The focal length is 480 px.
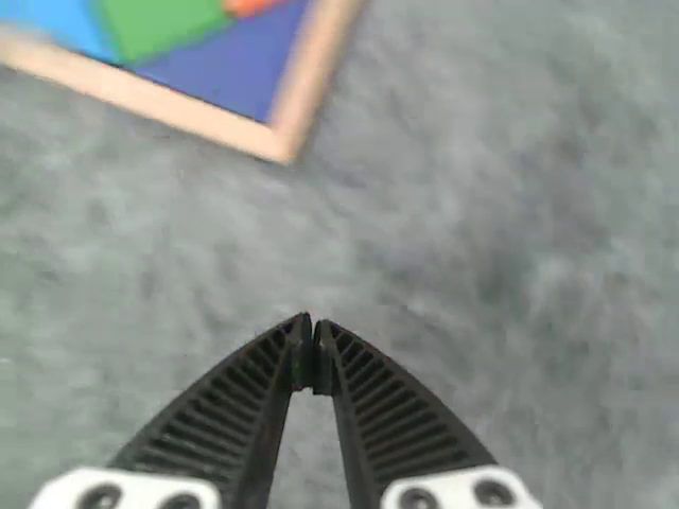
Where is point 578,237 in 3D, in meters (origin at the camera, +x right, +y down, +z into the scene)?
(0.090, -0.004, 0.178)

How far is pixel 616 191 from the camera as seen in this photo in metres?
0.179

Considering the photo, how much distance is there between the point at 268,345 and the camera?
0.113 m

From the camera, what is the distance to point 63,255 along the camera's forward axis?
16.1cm

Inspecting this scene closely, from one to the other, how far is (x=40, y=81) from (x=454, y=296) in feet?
0.519

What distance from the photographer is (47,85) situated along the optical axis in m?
0.158

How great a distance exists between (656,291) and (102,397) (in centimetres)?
20.4

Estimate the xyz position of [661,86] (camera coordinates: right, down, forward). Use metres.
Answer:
(0.122, -0.060, 0.179)

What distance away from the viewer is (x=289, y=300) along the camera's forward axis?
17.0 cm

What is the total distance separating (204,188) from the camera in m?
0.165

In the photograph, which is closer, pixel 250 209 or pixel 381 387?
pixel 381 387

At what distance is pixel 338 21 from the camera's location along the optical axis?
15.8 centimetres

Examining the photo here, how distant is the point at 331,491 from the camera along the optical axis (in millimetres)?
175

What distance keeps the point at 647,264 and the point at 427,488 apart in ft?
0.501

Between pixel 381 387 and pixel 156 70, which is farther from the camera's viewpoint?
pixel 156 70

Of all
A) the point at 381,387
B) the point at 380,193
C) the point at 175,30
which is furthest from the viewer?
the point at 380,193

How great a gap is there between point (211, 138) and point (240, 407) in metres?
0.097

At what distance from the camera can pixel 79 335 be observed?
0.535 feet

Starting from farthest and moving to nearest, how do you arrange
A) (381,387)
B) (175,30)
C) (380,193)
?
1. (380,193)
2. (175,30)
3. (381,387)

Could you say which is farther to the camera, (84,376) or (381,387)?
(84,376)

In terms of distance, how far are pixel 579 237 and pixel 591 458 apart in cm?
8.4

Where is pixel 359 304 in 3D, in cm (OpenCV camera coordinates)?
(0.9, 2.0, 17.2)
